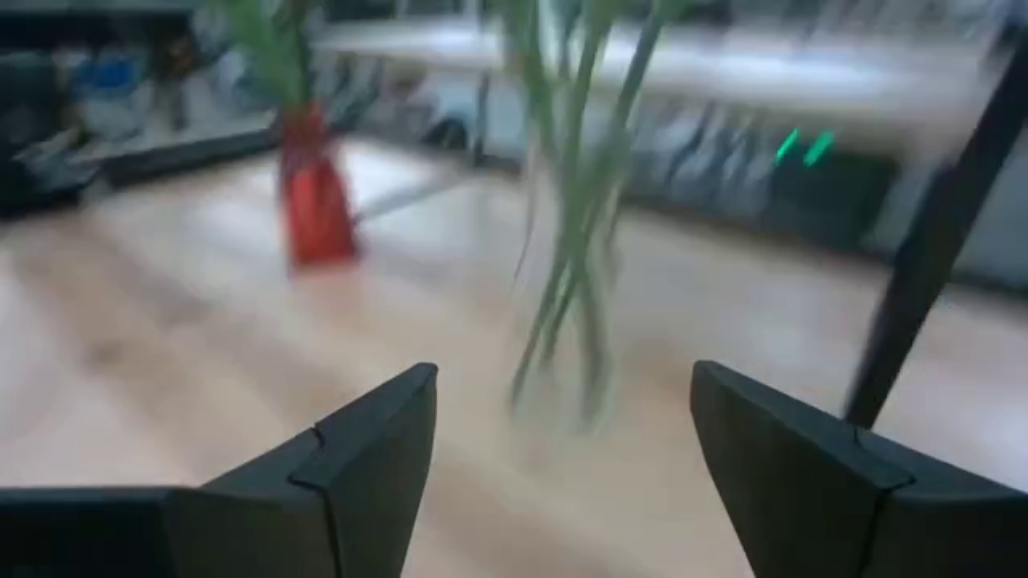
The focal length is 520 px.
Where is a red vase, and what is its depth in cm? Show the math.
Location: (312, 187)
Endpoints: (298, 109), (325, 264)
Apparent size = sqrt((325 - 298)^2 + (264 - 109)^2) = 157 px
Actual size: about 10.8 cm
Depth = focal length * actual size / apparent size = 520 * 10.8 / 157 = 35.8 cm
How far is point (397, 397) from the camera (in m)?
0.086
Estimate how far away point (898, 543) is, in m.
0.056
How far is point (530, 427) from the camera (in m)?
0.252
